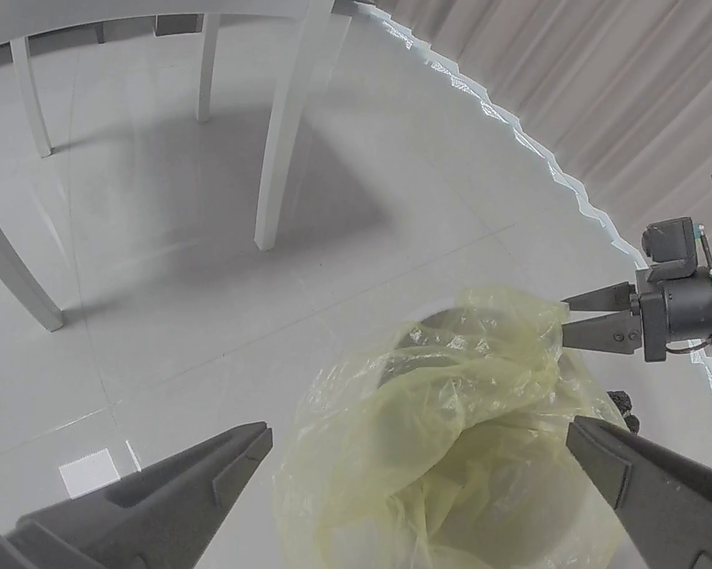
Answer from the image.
Compare the depth of point (x=249, y=84) and point (x=532, y=103). Which is farther? Answer in JSON.

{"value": "point (x=532, y=103)"}

i need the depth for point (x=264, y=438)
Give it in cm. Answer in JSON.

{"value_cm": 8.9}

Looking at this photo, what's the depth of point (x=503, y=30) in cm? Answer in JSON.

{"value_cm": 107.1}

Looking at this photo, what's the depth of point (x=286, y=337) in cm? Answer in JSON.

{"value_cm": 46.6}

How far does the camera sit from point (x=594, y=161) in cm? Answer in JSON.

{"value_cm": 100.6}

Let me know the depth of point (x=485, y=27). Give it in cm. Answer in JSON.

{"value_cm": 110.7}

I need the actual distance from point (x=286, y=337) to point (x=485, y=27), not the on-screen one. Give it in cm. Answer in JSON.

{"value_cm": 152.2}

